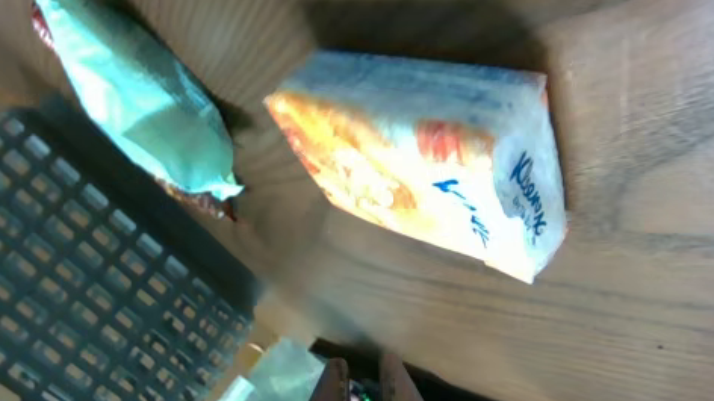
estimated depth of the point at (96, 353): 475 mm
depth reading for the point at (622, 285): 145 mm
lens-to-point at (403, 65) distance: 123 mm
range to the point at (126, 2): 219 mm
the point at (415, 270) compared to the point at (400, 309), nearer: The point at (415, 270)
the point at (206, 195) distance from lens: 297 mm
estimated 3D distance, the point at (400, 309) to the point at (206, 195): 139 mm
